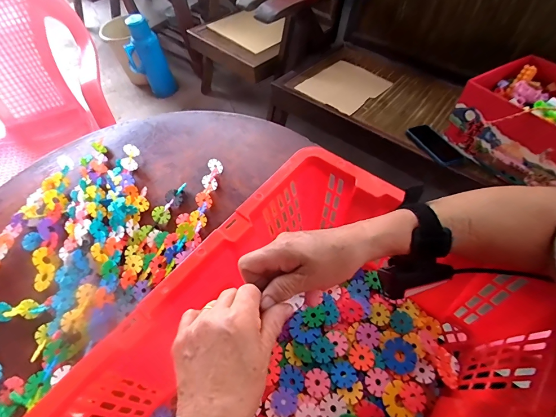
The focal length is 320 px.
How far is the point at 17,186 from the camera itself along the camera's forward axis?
2.168ft

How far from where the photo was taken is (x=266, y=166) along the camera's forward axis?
0.641m

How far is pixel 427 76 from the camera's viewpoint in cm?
112.5

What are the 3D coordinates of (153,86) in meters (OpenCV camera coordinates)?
(-0.586, -0.575, 1.529)

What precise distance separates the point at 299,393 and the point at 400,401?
0.122 meters

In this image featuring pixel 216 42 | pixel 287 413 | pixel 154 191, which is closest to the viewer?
pixel 287 413

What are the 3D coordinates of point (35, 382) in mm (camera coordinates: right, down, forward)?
(-312, 223, 416)

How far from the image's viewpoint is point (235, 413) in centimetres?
22.2

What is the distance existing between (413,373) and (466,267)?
0.165 meters

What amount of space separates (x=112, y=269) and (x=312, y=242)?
0.358 metres

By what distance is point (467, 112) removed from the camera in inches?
32.36

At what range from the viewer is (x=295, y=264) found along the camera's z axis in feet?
0.940

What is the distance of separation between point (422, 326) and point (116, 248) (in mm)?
472

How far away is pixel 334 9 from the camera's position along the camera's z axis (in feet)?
4.077

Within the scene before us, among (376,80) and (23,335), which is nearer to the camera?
(23,335)

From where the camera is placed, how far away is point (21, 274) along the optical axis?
53.6cm

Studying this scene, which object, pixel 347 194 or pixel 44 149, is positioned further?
pixel 44 149

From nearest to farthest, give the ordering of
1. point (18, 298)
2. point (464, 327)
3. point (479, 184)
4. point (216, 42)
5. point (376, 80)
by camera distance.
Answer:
point (464, 327)
point (18, 298)
point (479, 184)
point (376, 80)
point (216, 42)

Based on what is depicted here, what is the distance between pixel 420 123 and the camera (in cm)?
104.3

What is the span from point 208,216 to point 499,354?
0.463 metres

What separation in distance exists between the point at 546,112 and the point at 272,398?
0.834m

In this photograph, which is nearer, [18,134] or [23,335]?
[23,335]

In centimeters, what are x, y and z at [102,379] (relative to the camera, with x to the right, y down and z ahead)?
(-17.8, 17.4, 32.9)
